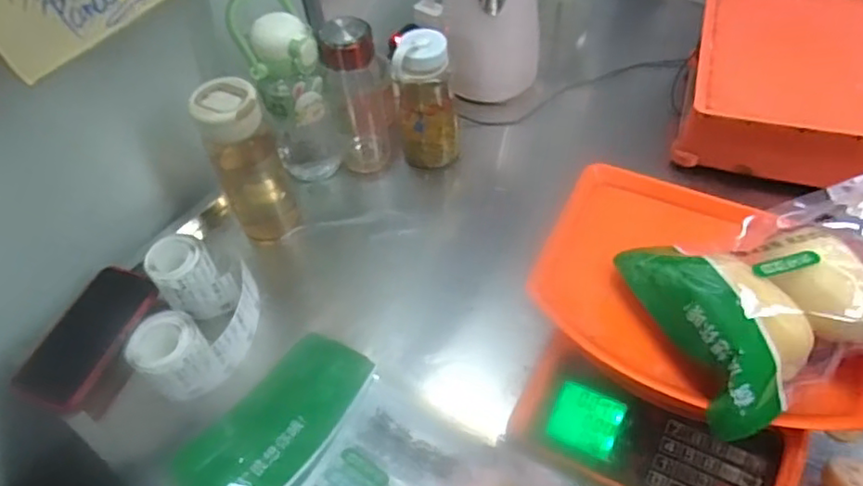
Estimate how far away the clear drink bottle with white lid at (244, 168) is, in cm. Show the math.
Edge pixels: (213, 78), (280, 237)
True size ≈ 20.3 cm
Size in pixels = √((280 − 213)² + (237 − 78)²) = 173 px
Focal length ≈ 610 px
Depth = focal length × true size / size in pixels = 610 × 20.3 / 173 = 71.6 cm
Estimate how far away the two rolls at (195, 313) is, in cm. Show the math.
Edge pixels: (187, 234), (187, 400)
True size ≈ 18.2 cm
Size in pixels = 400 − 234 = 166 px
Depth = focal length × true size / size in pixels = 610 × 18.2 / 166 = 66.9 cm
